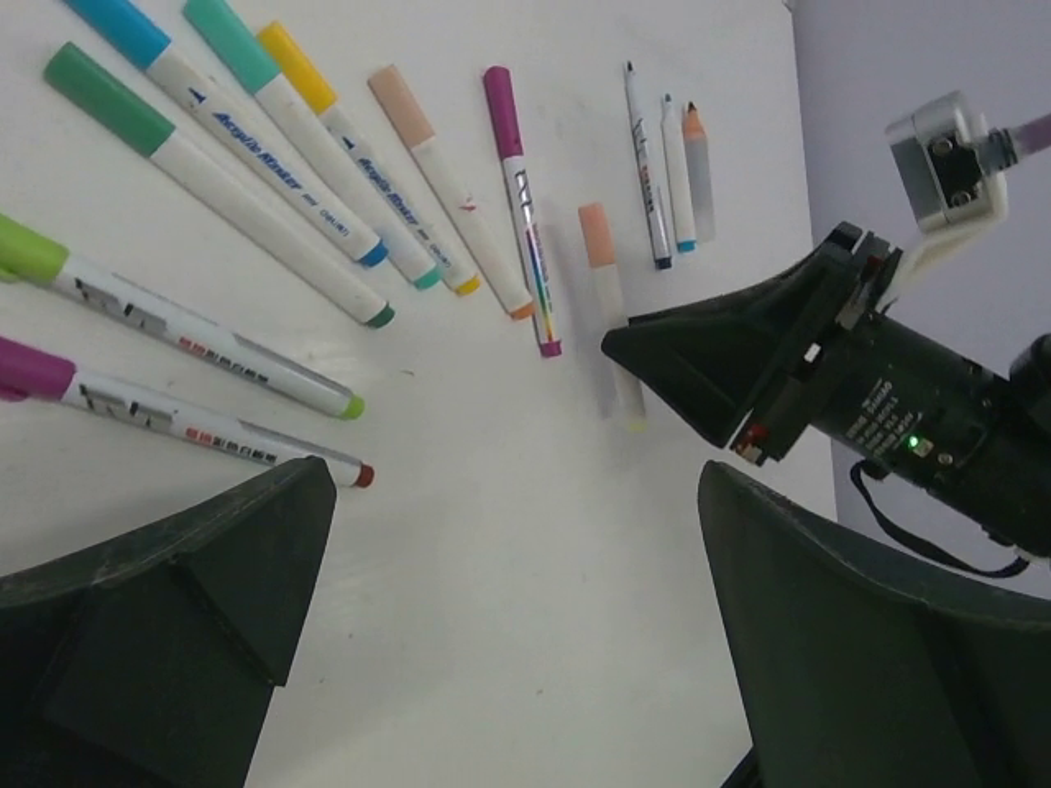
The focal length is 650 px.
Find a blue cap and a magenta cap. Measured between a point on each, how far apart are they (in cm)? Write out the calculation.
Blue cap: pixel (137, 45), depth ≈ 18.3 cm
Magenta cap: pixel (498, 77), depth ≈ 30.4 cm
Difference across the image ≈ 11.0 cm
Depth difference = 30.4 - 18.3 = 12.1 cm
Total distance = sqrt(difference across the image^2 + depth difference^2) = sqrt(11.0^2 + 12.1^2) = 16.4 cm
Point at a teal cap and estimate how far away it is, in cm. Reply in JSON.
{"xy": [250, 64], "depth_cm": 20.9}
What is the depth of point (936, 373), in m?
0.253
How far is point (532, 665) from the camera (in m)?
0.310
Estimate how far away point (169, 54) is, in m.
0.187
